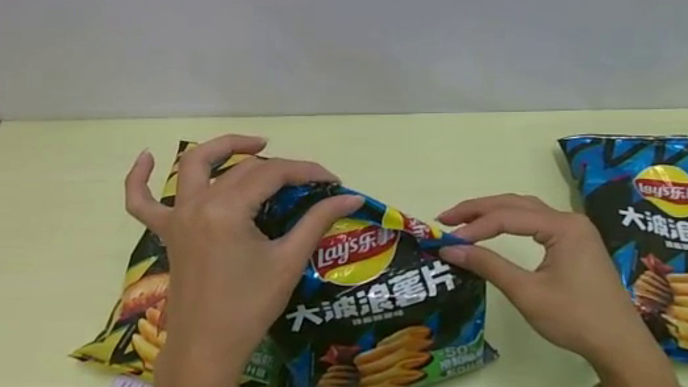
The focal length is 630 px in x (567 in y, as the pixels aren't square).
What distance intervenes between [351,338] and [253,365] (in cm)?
9.0

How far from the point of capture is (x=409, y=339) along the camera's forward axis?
0.44 meters

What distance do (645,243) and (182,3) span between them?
18.24 inches

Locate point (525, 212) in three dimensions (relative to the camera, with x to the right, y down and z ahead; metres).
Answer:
(0.112, 0.012, 0.391)

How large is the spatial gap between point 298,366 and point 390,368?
0.06 m

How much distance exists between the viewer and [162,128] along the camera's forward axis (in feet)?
2.10

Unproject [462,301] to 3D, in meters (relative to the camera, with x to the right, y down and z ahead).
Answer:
(0.079, 0.079, 0.430)

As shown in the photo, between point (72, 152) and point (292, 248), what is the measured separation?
387 millimetres

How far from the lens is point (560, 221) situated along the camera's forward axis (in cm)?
37.7

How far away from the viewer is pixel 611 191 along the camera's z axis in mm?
534

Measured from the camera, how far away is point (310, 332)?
16.47 inches

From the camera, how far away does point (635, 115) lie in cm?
61.2

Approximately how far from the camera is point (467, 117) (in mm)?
628

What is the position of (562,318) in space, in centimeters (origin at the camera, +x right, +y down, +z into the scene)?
(12.4, 7.8, 36.8)

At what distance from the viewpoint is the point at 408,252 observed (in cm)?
41.1

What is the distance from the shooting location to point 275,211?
0.37 metres
